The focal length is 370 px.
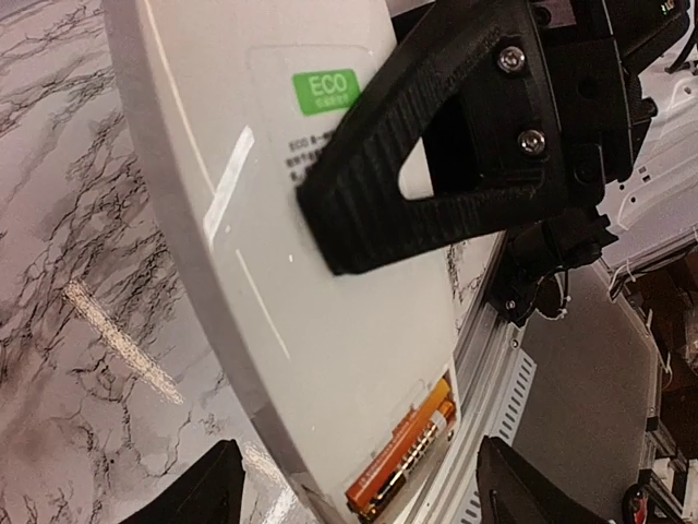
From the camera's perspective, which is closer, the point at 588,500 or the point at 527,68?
the point at 527,68

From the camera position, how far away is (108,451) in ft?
0.65

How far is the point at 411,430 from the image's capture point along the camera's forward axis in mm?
82

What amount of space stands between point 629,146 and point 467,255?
1.141 ft

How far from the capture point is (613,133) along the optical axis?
85mm

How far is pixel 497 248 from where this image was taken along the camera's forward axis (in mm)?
463

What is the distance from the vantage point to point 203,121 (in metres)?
0.04

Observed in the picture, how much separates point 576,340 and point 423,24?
53.9 cm

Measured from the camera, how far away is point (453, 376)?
9.6cm

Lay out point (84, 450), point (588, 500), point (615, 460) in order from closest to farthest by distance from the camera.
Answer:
point (84, 450)
point (588, 500)
point (615, 460)

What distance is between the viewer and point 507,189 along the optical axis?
0.08m

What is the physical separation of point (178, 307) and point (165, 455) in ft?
0.37

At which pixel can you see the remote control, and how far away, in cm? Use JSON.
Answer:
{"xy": [327, 360], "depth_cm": 5.7}

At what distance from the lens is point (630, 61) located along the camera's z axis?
11.6 centimetres

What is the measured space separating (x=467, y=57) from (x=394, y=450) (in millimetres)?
85

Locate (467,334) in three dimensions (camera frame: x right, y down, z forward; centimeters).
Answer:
(12.1, 7.0, 38.3)

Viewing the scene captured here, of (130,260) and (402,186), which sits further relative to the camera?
(130,260)

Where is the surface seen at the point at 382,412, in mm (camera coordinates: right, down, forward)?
(5, 29, 71)
